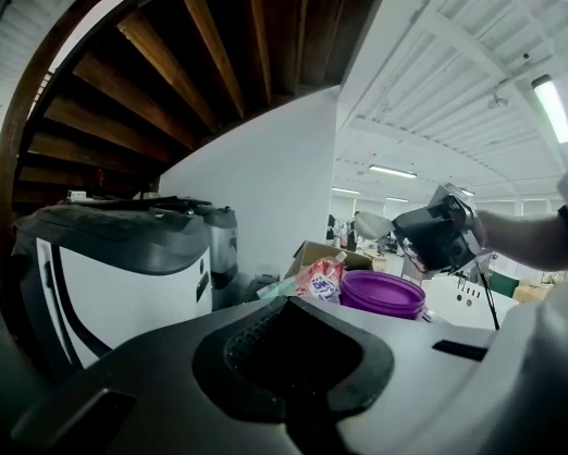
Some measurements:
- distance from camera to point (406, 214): 0.22 meters
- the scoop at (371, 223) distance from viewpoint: 0.22 meters
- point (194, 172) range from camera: 1.40 meters
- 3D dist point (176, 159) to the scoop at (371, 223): 1.75 meters
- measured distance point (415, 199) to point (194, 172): 5.33 meters
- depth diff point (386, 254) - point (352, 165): 1.20 meters
